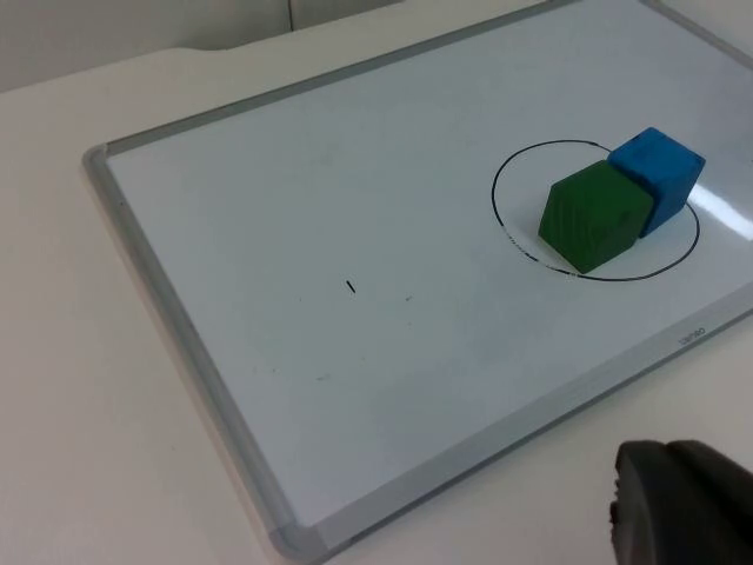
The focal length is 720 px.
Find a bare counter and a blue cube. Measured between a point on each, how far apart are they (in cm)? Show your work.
Bare counter: at (71, 354), depth ≈ 46.8 cm
Blue cube: at (660, 173), depth ≈ 50.3 cm
Gap in the image plane ≈ 41.1 cm
Depth gap = 50.3 - 46.8 = 3.5 cm
Distance = √(gap in the image plane² + depth gap²) = √(41.1² + 3.5²) = 41.2 cm
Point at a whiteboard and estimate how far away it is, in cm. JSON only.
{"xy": [353, 188], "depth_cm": 57.0}
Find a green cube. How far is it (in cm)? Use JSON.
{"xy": [597, 215], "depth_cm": 47.8}
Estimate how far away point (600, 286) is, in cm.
50.5
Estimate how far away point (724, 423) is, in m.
0.441
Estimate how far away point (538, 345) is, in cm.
47.2
